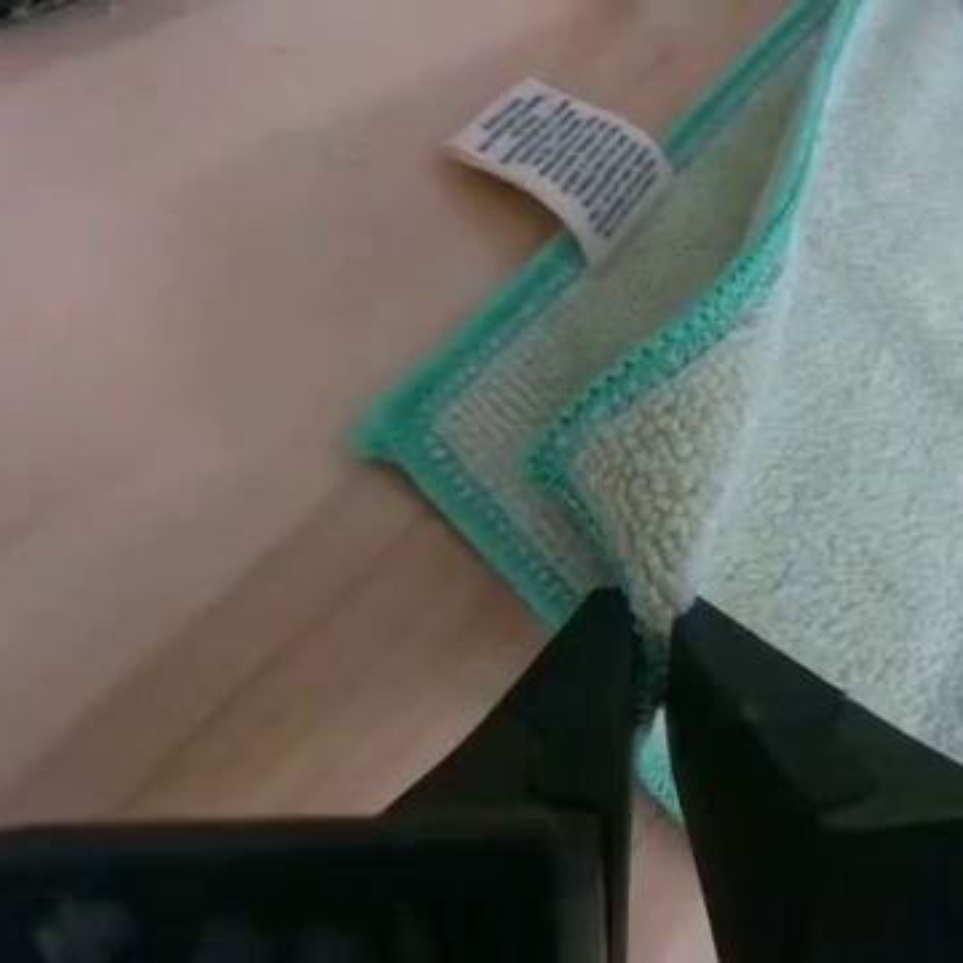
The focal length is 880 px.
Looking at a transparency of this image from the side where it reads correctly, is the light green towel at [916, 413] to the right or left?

right

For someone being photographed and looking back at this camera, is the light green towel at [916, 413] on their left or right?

left

